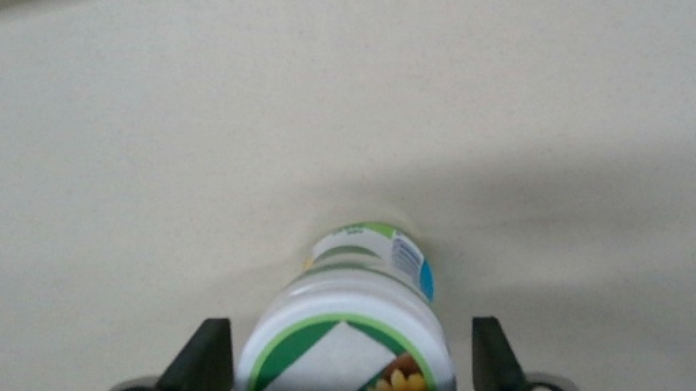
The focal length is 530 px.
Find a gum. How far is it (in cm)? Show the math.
Location: (348, 376)
Endpoints: (243, 349), (447, 349)
Size in the image = 447 − 243 = 204 px
Physical size ≈ 5.1 cm
Distance = focal length × physical size / size in the image = 530 × 5.1 / 204 = 13.2 cm
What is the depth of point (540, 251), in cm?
20.7
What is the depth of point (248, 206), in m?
0.211
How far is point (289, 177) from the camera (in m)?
0.209
